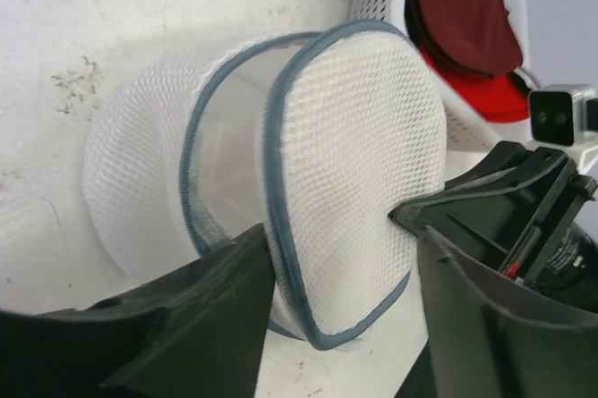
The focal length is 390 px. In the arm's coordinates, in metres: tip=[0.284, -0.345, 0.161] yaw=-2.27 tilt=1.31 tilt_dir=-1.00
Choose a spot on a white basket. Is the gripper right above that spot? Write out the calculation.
White basket: at (374, 8)
Going straight down, the gripper lands at: (322, 235)
Offset right in the image ≈ 0.111 m
Offset up in the image ≈ 0.223 m
Image right, in the arm's axes = (cos(yaw), sin(yaw)) = (cos(-2.27), sin(-2.27)) = (-0.644, -0.765)
Image up, in the arm's axes = (-sin(yaw), cos(yaw)) = (0.765, -0.644)
Move = offset right * image right + offset up * image up = 0.111 * (-0.644, -0.765) + 0.223 * (0.765, -0.644) = (0.099, -0.229) m
Target = tip + move = (0.284, -0.345) + (0.099, -0.229) = (0.383, -0.574) m
Length of the move = sqrt(0.099^2 + (-0.229)^2) = 0.249 m
Lined up (within 0.02 m)? 0.249 >= 0.02, so no
